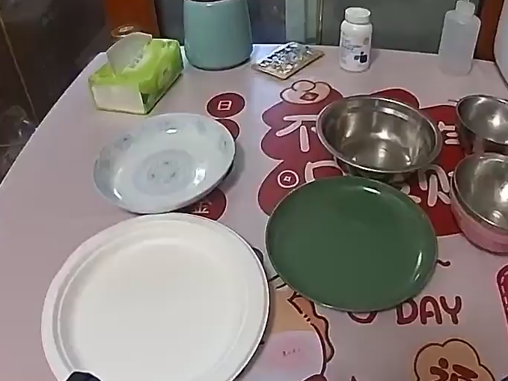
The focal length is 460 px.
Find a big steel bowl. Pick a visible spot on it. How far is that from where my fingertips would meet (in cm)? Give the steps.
Where the fingertips would meet: at (294, 367), depth ≈ 13.1 cm
Big steel bowl: at (378, 135), depth ≈ 57.5 cm
Ahead = object depth − fingertip depth = 57.5 − 13.1 = 44.4 cm
Right of the fingertips ≈ 10.9 cm
Down from the fingertips ≈ -17.9 cm
Distance = √(ahead² + right² + down²) = √(44.4² + 10.9² + (-17.9)²) = 49.1 cm
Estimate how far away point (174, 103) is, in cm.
65.0
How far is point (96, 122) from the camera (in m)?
0.629
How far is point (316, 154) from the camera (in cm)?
57.3
